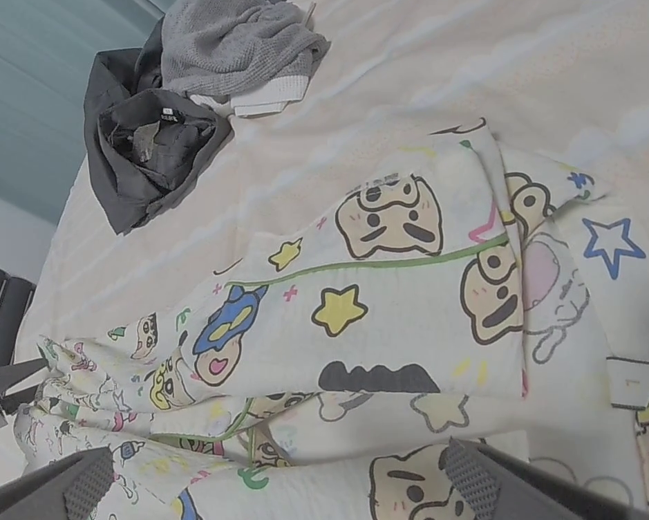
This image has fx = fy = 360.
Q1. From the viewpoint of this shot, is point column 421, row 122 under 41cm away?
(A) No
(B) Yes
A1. B

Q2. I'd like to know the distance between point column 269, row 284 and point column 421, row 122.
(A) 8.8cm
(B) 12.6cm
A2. B

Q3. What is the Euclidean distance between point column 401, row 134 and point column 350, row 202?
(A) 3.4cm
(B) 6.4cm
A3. B

